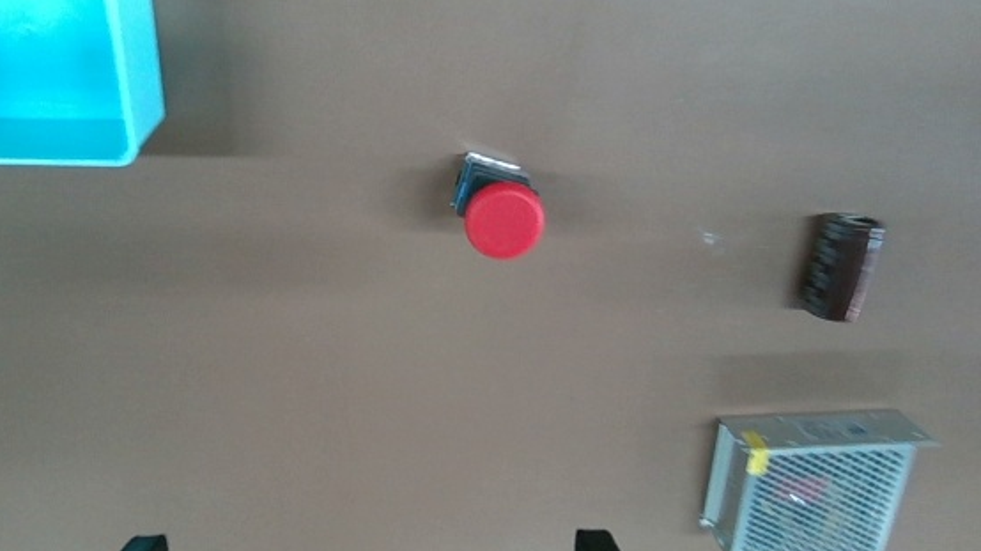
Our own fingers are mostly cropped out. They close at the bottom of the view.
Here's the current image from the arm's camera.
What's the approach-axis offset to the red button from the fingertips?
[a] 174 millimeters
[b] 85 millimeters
[a]
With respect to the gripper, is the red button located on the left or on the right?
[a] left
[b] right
[b]
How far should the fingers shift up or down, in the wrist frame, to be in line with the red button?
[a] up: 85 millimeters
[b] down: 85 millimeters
[a]
